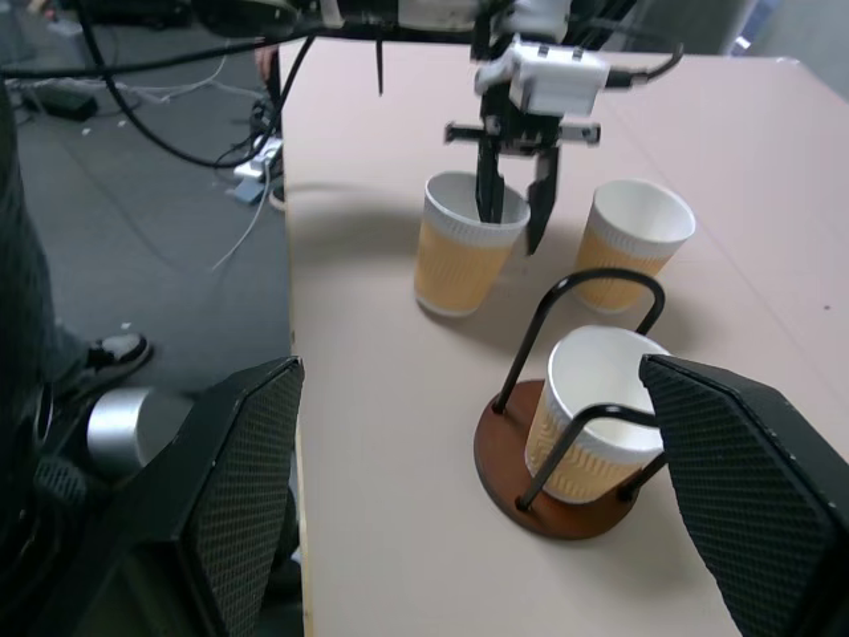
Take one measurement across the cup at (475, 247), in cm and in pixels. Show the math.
Actual span ≈ 6.2 cm
Edges: (420, 239), (510, 252)
Apparent span = √((510 - 420)² + (252 - 239)²) = 91 px
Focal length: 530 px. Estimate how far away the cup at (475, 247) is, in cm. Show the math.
Depth = focal length · actual span / apparent span = 530 · 6.2 / 91 = 36.1 cm
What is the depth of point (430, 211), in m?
0.34
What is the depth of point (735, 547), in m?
0.07
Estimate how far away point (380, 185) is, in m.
0.49
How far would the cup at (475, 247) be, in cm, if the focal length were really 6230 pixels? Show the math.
Depth = focal length · actual span / apparent span = 6230 · 6.2 / 91 = 424.5 cm
